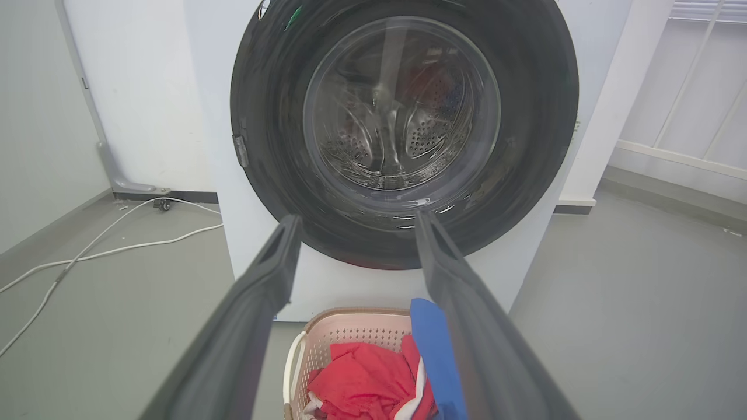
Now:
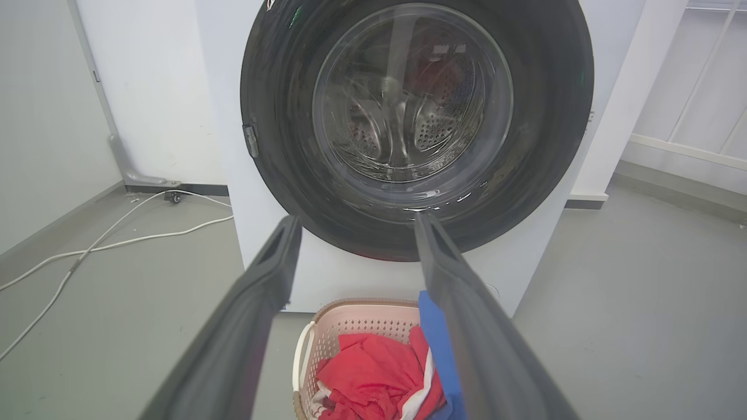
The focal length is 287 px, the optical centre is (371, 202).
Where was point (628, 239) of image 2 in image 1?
[616, 244]
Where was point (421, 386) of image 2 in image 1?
[413, 395]
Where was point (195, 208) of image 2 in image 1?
[184, 216]
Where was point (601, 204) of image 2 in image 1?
[589, 209]
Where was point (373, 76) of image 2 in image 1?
[364, 86]
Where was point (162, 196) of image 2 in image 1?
[151, 203]
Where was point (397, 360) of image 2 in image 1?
[388, 369]
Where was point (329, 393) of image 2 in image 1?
[320, 404]
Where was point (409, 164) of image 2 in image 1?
[401, 172]
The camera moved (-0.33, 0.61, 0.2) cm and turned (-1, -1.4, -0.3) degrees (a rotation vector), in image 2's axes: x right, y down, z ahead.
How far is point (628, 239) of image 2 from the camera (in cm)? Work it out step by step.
In image 1: (616, 244)
Lens distortion: too large to triangulate
Depth ≈ 102.2 cm
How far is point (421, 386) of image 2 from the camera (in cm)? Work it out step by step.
In image 1: (413, 395)
Lens distortion: small
Without the rotation = (413, 395) rotated by (1, 1.4, 0.3) degrees = (419, 389)
Shift in y = 389 - 386 = 3 px, too small to triangulate
Depth ≈ 45.1 cm
